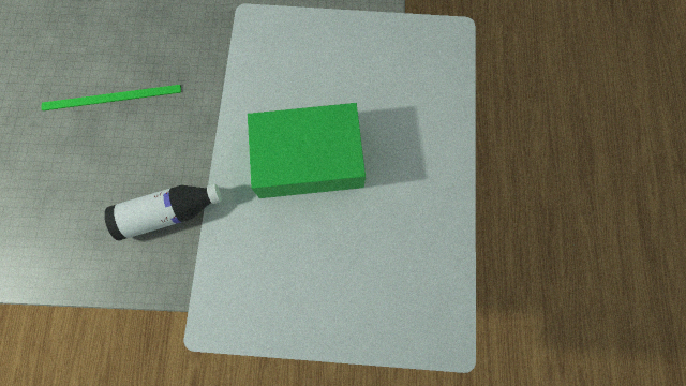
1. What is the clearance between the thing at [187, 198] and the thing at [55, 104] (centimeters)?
About 18 centimetres
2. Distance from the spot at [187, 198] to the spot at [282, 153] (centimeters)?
About 16 centimetres
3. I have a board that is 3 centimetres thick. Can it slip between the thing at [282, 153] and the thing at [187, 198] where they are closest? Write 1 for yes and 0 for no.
1
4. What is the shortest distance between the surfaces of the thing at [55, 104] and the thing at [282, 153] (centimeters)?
About 15 centimetres
